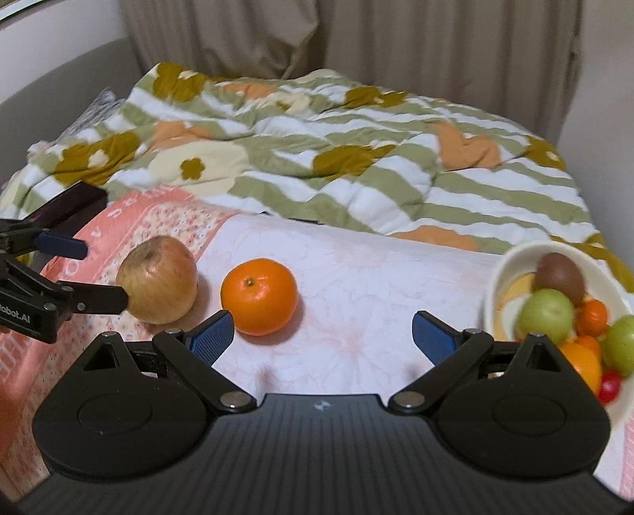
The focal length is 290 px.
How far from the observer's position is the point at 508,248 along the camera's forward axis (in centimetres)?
44.1

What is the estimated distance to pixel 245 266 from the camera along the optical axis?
0.694ft

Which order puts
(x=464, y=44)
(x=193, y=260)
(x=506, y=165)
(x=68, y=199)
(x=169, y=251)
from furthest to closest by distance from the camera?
(x=464, y=44) → (x=506, y=165) → (x=68, y=199) → (x=193, y=260) → (x=169, y=251)

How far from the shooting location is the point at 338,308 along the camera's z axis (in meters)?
0.232

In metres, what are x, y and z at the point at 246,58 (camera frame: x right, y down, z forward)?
(-0.330, -0.828, 1.106)

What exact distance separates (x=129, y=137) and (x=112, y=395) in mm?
998

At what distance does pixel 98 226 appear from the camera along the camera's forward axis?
11.53 inches

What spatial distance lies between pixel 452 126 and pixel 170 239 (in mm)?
816

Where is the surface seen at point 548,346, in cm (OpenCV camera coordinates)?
(7.2, 3.2, 6.9)

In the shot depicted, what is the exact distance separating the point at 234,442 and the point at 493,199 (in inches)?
28.53

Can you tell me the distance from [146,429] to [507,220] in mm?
655

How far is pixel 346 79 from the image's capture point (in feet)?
3.547

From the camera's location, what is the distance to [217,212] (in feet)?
1.047

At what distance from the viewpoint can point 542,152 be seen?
743 millimetres

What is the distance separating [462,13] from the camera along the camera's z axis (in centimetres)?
79.9

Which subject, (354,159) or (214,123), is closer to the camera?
(354,159)

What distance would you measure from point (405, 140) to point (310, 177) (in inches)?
11.10

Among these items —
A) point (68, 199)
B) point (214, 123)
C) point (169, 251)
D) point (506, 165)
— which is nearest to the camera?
point (169, 251)

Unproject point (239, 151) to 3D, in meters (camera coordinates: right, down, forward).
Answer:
(-0.200, -0.227, 0.686)

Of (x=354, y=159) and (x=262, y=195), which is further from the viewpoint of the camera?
(x=354, y=159)

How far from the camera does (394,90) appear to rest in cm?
118.0

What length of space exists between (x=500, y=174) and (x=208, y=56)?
4.253 feet
